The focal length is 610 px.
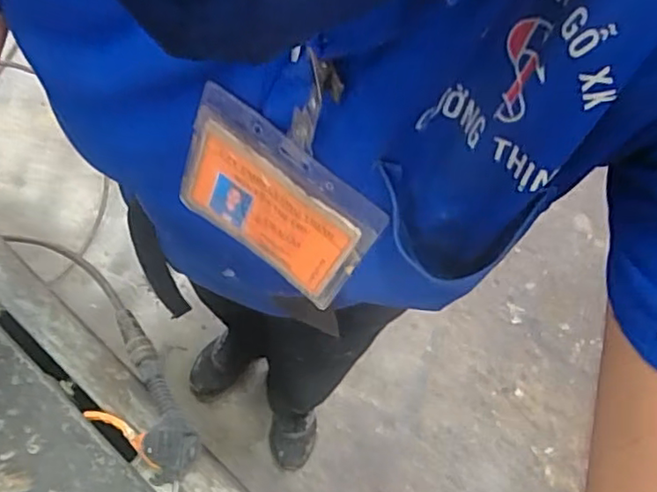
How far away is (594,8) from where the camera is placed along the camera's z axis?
0.608 ft

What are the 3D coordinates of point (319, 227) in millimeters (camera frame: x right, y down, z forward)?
(-6, -8, 292)

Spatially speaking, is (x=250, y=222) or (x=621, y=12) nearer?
(x=621, y=12)

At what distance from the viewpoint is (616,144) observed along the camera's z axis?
0.652ft

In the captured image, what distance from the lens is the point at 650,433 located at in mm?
192

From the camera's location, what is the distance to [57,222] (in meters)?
1.372

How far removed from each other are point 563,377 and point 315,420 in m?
0.592

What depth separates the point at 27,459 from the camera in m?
0.542

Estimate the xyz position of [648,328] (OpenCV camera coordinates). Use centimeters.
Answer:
(9.6, 2.6, 19.5)

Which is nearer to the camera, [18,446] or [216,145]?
[216,145]

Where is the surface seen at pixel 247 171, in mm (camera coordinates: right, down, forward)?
(-40, -35, 294)

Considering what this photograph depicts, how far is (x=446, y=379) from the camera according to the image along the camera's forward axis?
4.491 ft

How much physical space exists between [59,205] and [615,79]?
1.394 m

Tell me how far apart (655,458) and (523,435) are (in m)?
1.275

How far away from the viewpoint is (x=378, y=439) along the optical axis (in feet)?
4.269

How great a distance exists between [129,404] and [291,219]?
377 millimetres

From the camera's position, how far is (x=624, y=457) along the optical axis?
0.200 metres

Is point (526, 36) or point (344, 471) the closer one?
point (526, 36)

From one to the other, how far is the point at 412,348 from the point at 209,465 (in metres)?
0.879

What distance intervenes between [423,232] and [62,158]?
4.350 ft

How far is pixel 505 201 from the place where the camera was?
0.789 ft

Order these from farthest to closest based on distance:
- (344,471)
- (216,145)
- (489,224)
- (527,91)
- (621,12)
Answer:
(344,471)
(216,145)
(489,224)
(527,91)
(621,12)

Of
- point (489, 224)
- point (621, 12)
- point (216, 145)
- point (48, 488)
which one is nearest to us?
point (621, 12)
